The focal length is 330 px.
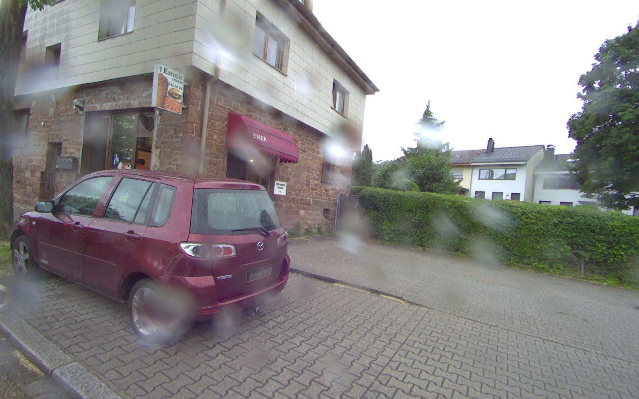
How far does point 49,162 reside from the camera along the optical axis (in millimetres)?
10719

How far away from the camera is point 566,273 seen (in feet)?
33.1

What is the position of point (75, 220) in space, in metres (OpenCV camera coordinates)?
(-2.64, 0.13, 3.52)

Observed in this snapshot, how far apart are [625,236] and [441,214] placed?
5100 millimetres

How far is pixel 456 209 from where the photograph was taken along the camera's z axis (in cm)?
1174

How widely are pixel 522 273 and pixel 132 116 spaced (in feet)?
39.4

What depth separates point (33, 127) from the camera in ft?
36.7

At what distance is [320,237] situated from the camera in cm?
1235

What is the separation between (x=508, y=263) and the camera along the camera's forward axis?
10.8 m

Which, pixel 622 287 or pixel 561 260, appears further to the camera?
pixel 561 260

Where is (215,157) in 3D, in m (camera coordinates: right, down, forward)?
(-2.63, -1.23, 8.22)

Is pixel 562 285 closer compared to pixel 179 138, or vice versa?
pixel 179 138

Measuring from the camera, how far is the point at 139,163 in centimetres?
1058

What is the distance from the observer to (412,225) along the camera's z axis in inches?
490

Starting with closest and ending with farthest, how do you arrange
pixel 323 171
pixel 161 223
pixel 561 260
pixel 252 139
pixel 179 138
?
pixel 161 223 → pixel 179 138 → pixel 252 139 → pixel 561 260 → pixel 323 171

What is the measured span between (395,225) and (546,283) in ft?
17.6

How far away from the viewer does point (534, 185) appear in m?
38.7

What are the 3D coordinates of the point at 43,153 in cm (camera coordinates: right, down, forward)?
(-911, -174, 1077)

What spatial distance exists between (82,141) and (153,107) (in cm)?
325

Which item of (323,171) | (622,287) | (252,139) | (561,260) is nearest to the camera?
(252,139)

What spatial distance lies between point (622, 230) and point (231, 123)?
11514mm

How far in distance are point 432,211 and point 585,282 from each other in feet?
15.7

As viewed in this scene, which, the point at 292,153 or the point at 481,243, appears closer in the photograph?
the point at 292,153
